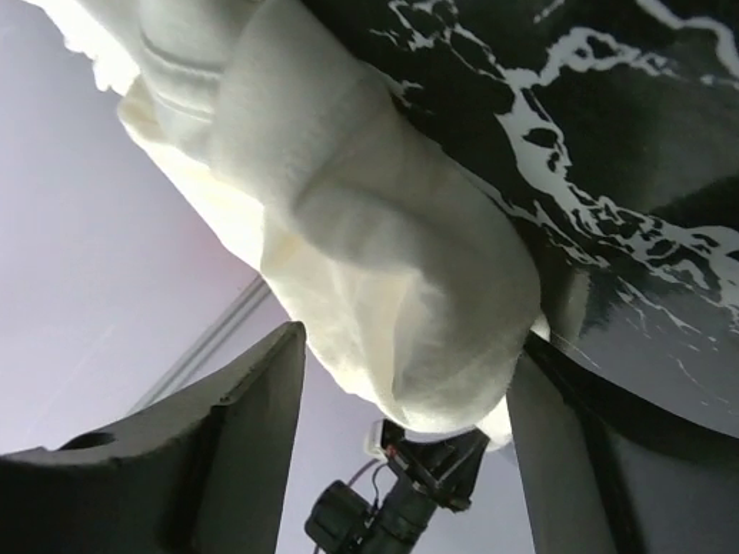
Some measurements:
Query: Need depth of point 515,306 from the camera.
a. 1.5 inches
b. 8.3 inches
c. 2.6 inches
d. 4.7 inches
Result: d
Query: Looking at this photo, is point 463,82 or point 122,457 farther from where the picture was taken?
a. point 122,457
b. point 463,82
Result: b
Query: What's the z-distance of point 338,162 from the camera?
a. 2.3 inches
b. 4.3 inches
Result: b
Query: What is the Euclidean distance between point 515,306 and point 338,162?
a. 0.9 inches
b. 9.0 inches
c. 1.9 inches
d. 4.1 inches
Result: c
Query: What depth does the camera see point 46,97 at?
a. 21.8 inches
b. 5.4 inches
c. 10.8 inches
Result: a
